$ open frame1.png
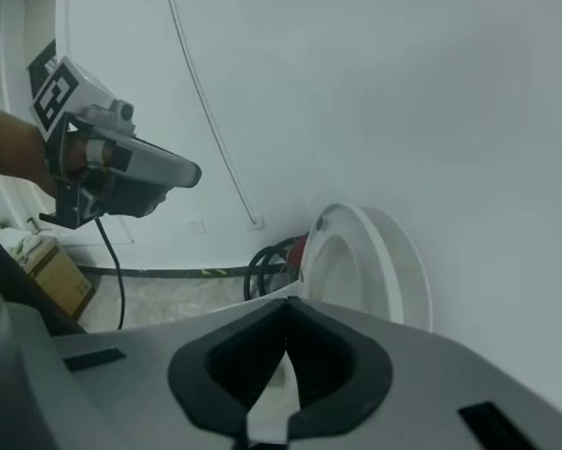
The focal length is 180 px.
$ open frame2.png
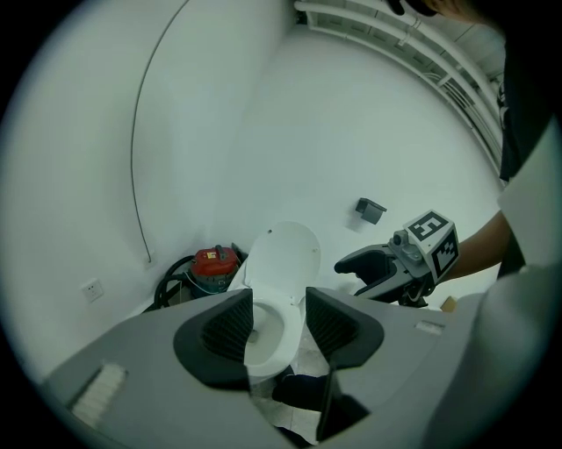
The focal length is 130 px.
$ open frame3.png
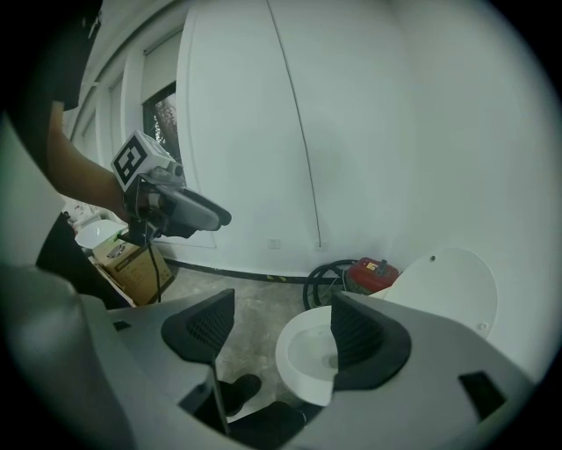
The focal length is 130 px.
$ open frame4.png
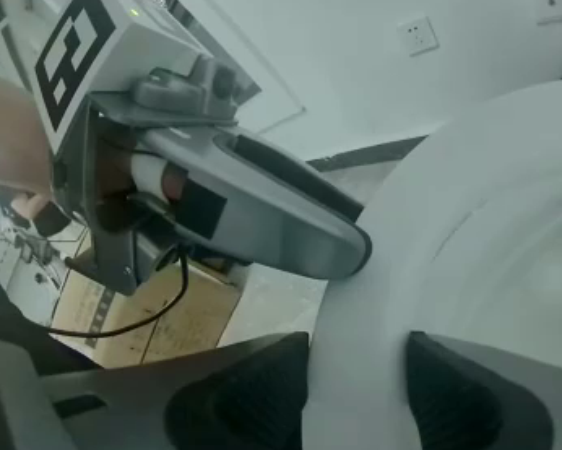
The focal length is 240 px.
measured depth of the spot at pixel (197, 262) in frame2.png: 70.4 cm.
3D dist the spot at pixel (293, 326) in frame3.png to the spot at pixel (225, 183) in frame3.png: 84.8 cm.
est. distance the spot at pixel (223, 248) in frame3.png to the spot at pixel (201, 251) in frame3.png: 25.2 cm.
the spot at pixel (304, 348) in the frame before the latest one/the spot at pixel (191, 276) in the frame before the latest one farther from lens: The spot at pixel (191, 276) in the frame before the latest one.
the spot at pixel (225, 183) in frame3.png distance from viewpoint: 79.2 cm.
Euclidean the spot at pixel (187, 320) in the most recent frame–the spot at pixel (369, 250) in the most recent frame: 105.8 cm.
